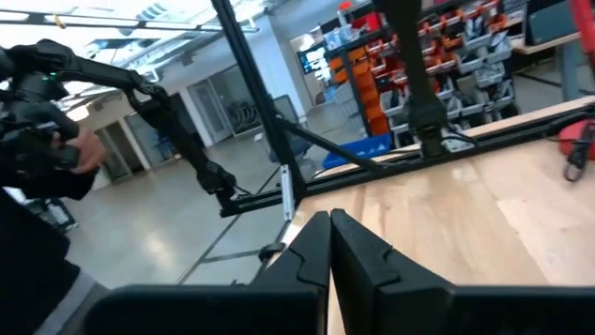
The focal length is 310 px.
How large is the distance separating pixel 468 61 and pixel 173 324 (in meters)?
2.471

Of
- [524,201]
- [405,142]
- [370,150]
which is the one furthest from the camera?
[370,150]

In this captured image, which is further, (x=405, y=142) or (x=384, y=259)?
(x=405, y=142)

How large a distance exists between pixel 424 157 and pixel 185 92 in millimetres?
5702

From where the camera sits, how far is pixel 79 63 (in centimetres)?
60.4

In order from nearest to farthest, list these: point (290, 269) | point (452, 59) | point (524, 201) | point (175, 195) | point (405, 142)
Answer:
point (290, 269)
point (524, 201)
point (452, 59)
point (405, 142)
point (175, 195)

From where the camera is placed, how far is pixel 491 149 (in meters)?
0.683

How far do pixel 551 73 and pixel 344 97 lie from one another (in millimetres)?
2831

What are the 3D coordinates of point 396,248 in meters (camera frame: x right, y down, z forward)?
(0.164, 0.134, 0.501)

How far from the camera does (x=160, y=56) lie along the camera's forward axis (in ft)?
17.981

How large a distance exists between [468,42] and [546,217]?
1967mm

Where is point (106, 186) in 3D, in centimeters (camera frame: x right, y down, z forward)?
(-364.6, 35.9, 577.0)

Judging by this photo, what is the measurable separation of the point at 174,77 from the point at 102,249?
3.254m

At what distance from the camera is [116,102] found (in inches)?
210.04

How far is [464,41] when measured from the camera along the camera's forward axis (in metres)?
2.028

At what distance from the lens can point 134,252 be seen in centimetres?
332.4

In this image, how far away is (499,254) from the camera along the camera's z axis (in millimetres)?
405

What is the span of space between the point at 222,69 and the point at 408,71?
554.1cm

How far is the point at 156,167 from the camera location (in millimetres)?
5790

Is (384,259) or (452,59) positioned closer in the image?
(384,259)

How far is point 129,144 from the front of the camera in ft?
17.876

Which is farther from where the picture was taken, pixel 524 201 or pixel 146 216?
pixel 146 216

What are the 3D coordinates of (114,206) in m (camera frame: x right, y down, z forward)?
(-3.372, 0.725, 5.552)
